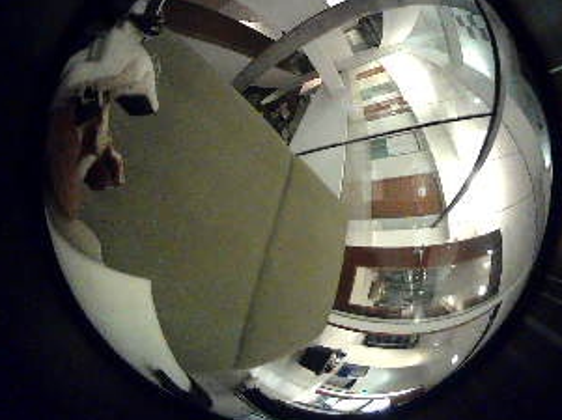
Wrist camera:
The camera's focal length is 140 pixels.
Find the real distance, not the image one, between the spot at (x=316, y=165) and the spot at (x=245, y=47). (Unit: m) Digits only. -> 4.13
Guess how far the spot at (x=316, y=165) is from the lens. (Unit: m) Digits only. -> 2.47
please estimate depth for the spot at (x=329, y=71)
(Unit: m) Digits only. -> 2.66
distance camera the spot at (x=195, y=103)
(Unit: m) Digits only. -> 0.19
Tell me which of the spot at (x=338, y=58) and the spot at (x=338, y=260) is more distant from the lens. -> spot at (x=338, y=58)
What's the distance from my viewpoint to the spot at (x=245, y=47) in m? Digits only. -> 2.20
